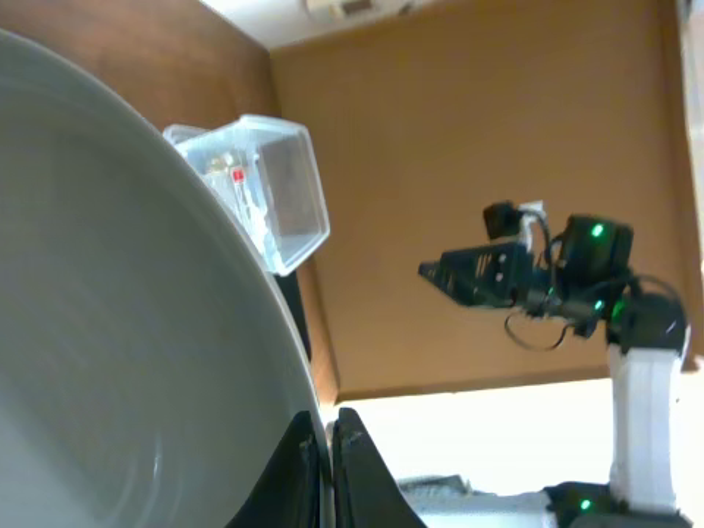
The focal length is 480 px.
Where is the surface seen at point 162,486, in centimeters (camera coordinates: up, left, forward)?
(-6.9, 5.9, 14.5)

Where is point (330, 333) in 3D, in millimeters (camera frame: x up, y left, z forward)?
(-167, 52, 1142)

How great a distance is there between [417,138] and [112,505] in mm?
970

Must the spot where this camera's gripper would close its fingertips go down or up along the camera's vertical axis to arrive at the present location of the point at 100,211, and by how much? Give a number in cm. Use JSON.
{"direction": "up", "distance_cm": 4.9}

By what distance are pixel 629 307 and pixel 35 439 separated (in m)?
0.564

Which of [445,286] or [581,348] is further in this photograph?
[581,348]

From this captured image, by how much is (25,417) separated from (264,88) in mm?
902

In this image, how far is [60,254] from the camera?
13.9 centimetres

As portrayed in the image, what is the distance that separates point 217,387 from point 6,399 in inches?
2.77

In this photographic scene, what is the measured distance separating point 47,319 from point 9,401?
0.096ft

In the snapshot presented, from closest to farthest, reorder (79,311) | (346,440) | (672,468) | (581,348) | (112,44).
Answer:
(346,440) < (79,311) < (112,44) < (672,468) < (581,348)

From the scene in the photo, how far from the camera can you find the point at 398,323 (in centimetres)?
110.7

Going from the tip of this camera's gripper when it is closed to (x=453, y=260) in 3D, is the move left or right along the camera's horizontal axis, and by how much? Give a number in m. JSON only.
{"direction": "right", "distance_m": 0.119}

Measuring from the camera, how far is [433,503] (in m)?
0.595

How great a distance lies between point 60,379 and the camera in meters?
0.146

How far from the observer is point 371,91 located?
1025 millimetres

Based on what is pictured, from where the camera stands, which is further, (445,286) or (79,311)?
(445,286)

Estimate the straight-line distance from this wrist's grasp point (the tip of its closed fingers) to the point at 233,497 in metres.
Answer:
0.062

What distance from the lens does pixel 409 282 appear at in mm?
1084

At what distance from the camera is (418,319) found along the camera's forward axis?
3.594ft

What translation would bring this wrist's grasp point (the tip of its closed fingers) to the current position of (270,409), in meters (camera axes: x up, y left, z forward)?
(-0.006, 0.017, 0.035)

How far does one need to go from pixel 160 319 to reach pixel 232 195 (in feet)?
1.321

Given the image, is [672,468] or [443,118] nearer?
[672,468]

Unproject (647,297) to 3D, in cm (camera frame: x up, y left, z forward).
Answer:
(-3.6, -32.4, 53.4)

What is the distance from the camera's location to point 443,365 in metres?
1.106

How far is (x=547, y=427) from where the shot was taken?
1.639m

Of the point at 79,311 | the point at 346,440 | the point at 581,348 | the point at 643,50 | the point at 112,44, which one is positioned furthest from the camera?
the point at 581,348
